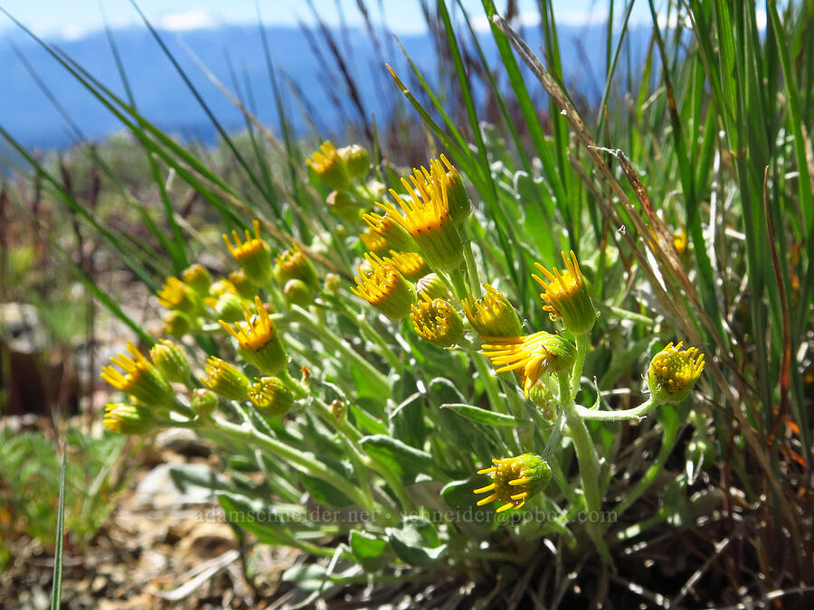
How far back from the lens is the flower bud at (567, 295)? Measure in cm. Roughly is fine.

about 13 cm

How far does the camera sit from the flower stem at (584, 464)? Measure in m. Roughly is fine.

about 0.16 m

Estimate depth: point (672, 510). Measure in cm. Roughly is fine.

about 18 cm

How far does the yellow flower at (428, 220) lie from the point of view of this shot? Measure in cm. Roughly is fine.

about 14 cm

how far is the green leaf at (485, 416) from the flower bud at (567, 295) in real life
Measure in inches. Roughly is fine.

about 1 in

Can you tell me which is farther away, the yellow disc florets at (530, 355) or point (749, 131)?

point (749, 131)

